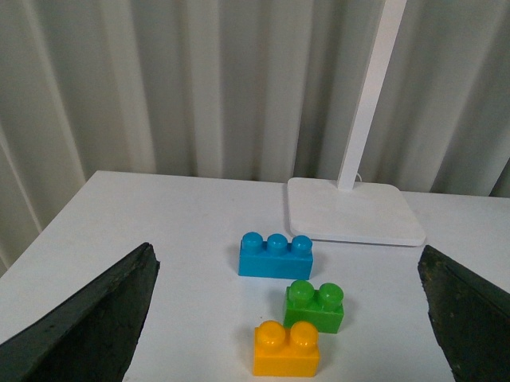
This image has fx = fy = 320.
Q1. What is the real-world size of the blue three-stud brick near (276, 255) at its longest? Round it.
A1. roughly 9 cm

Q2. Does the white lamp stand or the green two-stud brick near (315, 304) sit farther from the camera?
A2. the white lamp stand

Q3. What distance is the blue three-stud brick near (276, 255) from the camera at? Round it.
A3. roughly 41 cm

